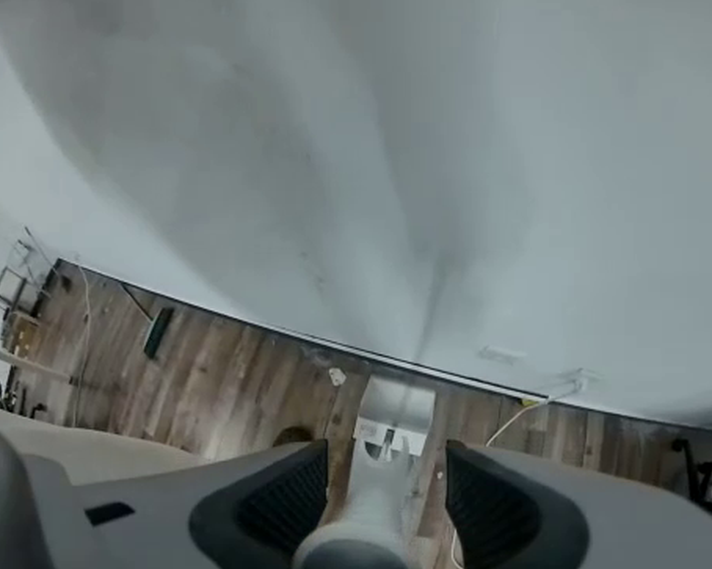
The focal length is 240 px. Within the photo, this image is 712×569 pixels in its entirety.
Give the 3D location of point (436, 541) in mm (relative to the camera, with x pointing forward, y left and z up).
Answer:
(450, -230, -797)

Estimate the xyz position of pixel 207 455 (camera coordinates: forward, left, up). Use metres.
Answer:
(0.704, 0.597, -0.622)

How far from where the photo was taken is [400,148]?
0.575ft

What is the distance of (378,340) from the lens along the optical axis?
1.967 feet

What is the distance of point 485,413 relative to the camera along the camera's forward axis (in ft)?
2.07

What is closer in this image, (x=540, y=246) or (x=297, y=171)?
(x=540, y=246)

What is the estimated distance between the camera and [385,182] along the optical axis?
20.7 cm

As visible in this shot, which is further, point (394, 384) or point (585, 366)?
point (394, 384)

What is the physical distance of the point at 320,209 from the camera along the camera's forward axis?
0.27 metres

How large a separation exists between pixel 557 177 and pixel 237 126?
27.2 cm

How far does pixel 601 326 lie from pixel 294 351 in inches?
34.67

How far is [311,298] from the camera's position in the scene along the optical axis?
497mm

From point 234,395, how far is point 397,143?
3.170ft

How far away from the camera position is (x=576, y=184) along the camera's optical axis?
0.13m

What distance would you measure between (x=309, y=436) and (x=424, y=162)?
81.9cm

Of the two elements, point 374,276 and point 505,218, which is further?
point 374,276

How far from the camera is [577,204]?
0.14 m

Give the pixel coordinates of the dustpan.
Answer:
(389, 425)
